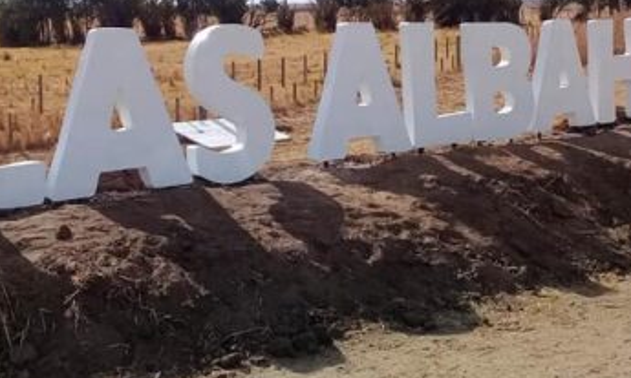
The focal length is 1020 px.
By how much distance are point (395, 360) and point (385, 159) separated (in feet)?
12.0

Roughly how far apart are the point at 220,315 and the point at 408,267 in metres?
1.75

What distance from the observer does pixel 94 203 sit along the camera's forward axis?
823cm

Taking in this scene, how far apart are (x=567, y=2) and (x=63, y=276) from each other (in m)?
33.2

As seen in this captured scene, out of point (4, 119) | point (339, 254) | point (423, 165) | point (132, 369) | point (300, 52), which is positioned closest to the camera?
point (132, 369)

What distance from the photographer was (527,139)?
459 inches

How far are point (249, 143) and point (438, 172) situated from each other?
188 centimetres

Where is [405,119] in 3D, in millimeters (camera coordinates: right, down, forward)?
(915, -709, 10379)

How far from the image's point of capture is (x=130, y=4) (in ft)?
120

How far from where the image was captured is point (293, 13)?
3944 centimetres

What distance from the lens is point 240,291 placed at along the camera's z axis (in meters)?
7.32

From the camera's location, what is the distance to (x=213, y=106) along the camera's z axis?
8.93 m

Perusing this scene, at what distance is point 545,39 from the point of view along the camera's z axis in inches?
457

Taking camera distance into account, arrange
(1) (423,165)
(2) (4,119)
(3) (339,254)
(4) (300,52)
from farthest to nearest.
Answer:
(4) (300,52) → (2) (4,119) → (1) (423,165) → (3) (339,254)

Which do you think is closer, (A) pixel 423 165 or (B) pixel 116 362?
(B) pixel 116 362

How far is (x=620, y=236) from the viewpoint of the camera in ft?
31.4

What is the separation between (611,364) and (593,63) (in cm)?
642

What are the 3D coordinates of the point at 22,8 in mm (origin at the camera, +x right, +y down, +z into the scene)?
(-10060, -6235, 35218)

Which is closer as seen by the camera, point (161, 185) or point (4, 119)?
point (161, 185)

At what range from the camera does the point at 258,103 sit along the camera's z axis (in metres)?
9.26

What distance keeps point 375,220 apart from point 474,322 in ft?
4.52

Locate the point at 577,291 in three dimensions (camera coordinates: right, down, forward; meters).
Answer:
(2.16, 0.85, 8.44)

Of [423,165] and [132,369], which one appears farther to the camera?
[423,165]
